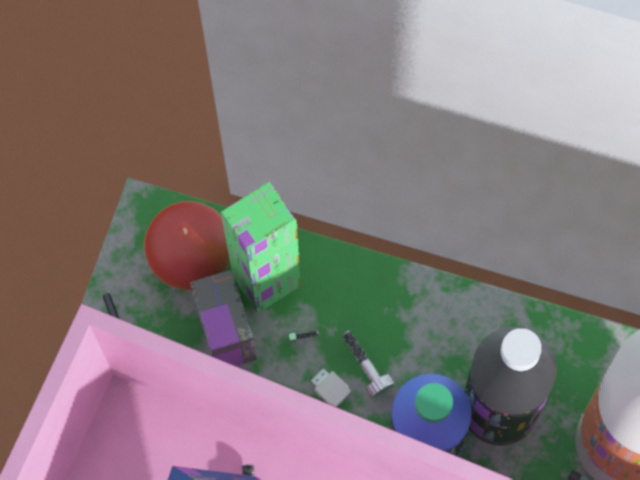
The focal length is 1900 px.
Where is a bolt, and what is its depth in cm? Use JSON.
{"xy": [368, 368], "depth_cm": 166.5}
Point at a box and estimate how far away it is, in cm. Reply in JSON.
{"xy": [224, 319], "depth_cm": 161.5}
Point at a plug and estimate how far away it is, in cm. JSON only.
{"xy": [330, 388], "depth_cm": 166.6}
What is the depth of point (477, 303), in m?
1.70
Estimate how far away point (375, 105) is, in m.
1.99
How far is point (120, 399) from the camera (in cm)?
167.3
